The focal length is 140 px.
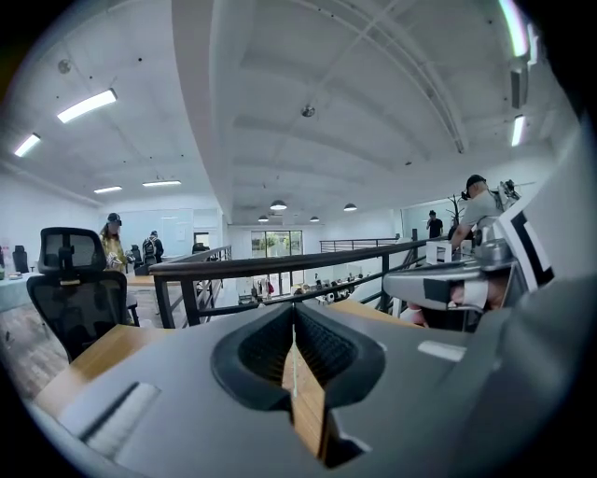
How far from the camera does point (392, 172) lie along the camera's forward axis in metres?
5.000

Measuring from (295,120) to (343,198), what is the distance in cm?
590.7

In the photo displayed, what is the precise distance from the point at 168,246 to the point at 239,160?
12.397 feet

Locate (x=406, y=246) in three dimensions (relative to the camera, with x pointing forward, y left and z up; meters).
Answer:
(1.274, -1.168, -0.108)

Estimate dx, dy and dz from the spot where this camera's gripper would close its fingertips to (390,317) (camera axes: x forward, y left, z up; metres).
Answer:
(0.387, -0.402, -0.300)

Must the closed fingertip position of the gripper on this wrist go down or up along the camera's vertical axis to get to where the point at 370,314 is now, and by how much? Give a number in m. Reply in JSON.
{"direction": "down", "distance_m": 0.305}

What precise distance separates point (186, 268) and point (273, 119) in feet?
11.450

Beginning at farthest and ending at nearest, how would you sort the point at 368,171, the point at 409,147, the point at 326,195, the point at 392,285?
the point at 326,195
the point at 368,171
the point at 409,147
the point at 392,285

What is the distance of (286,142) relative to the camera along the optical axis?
3.436 metres

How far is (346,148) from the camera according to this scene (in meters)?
3.765

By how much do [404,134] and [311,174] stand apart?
344.4 cm

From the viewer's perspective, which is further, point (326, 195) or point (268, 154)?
point (326, 195)

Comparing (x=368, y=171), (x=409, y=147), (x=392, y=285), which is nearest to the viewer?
(x=392, y=285)

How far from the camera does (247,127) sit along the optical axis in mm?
2735

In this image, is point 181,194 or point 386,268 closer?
point 386,268

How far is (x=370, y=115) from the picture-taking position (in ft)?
7.722

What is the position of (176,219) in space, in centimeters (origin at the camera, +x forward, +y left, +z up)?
(411.5, 425.3, 60.5)

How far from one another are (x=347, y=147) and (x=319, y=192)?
11.079 ft

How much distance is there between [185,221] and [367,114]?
626.8 centimetres

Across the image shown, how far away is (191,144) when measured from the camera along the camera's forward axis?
9.406ft

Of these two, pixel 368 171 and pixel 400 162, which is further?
pixel 368 171

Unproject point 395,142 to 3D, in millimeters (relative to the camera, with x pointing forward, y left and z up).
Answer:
(3154, -2918, 2772)

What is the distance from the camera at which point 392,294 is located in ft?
0.429

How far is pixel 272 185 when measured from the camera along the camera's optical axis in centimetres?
585.8

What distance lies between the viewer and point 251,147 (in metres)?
3.439

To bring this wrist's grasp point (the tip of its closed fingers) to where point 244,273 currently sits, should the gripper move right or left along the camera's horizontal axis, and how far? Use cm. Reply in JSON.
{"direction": "left", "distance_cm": 25.8}

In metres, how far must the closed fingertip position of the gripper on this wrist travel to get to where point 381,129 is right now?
4.412
